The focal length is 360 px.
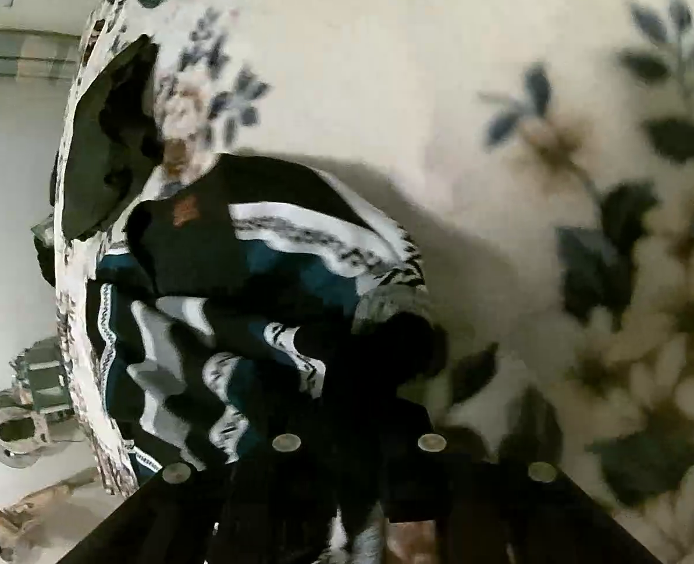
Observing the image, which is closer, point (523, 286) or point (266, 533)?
point (266, 533)

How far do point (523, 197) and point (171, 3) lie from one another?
0.451 m

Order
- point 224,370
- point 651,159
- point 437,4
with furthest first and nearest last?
point 224,370, point 437,4, point 651,159

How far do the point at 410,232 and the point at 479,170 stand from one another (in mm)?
42

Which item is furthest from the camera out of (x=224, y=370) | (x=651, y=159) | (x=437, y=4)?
(x=224, y=370)

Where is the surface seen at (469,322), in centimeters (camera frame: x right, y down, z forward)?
(5.4, 1.8, 15.0)

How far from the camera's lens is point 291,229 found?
0.165m

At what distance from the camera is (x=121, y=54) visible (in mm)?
328

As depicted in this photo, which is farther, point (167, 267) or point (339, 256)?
point (167, 267)

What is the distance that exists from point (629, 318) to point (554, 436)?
62 millimetres

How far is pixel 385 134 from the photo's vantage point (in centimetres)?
16.2

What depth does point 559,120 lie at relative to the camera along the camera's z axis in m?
0.116

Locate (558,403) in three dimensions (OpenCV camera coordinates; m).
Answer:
(0.090, 0.053, 0.128)

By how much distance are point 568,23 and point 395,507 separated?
0.622 ft

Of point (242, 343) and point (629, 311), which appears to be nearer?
point (629, 311)

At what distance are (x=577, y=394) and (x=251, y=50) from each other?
0.286 meters

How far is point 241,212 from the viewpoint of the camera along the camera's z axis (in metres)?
0.187

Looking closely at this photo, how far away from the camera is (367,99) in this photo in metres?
0.165

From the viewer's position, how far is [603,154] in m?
0.108

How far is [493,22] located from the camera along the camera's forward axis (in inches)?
4.84

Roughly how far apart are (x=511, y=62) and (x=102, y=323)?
0.465 metres

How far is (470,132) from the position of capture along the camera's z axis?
139 millimetres

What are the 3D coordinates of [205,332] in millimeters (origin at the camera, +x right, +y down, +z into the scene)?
(-90, 32, 213)
